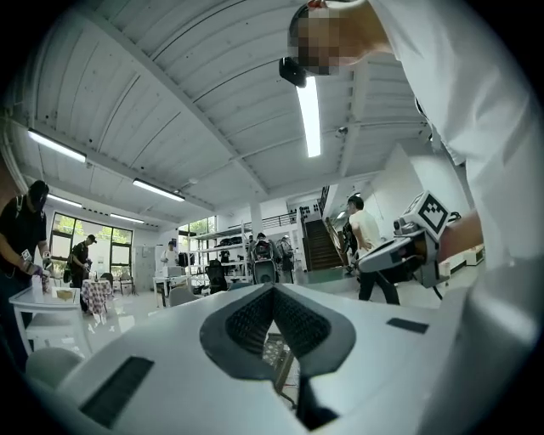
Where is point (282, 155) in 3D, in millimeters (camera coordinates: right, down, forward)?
(245, -1243, 2327)

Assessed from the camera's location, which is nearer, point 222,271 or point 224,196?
point 222,271

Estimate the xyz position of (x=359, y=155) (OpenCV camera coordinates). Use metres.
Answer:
(2.015, -1.454, 2.346)

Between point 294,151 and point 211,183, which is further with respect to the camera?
point 211,183

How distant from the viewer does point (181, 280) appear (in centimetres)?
271.0

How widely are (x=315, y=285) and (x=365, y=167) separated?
3277mm

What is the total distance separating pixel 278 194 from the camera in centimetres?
342.1

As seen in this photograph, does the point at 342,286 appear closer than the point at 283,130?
No

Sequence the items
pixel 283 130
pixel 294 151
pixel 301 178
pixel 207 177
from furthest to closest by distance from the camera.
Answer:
1. pixel 301 178
2. pixel 207 177
3. pixel 294 151
4. pixel 283 130

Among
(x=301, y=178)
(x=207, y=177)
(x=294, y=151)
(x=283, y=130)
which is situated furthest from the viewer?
(x=301, y=178)

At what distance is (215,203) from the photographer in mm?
3889

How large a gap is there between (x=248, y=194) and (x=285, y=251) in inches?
75.16

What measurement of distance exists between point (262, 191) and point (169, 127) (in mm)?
2399

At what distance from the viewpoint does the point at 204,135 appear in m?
1.610

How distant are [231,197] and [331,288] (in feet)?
11.678

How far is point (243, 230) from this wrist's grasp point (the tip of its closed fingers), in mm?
2885

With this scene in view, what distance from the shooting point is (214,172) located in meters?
2.480

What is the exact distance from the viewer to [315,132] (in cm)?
142.0

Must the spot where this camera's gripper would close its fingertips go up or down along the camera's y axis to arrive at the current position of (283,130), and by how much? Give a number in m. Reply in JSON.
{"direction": "up", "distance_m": 1.458}

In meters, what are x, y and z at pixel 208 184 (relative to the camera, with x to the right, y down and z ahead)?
(-1.483, -0.850, 2.876)

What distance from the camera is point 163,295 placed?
2281 millimetres

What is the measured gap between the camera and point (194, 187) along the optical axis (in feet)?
9.351

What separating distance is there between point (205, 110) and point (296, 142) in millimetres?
1504

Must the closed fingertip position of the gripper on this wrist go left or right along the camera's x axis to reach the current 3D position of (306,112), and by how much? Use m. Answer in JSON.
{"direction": "right", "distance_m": 0.399}

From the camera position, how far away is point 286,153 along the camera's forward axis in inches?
89.21

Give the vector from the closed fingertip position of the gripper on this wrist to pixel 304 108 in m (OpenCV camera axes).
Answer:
(0.369, -1.266, 0.996)

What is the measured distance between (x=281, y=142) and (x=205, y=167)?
1.545 metres
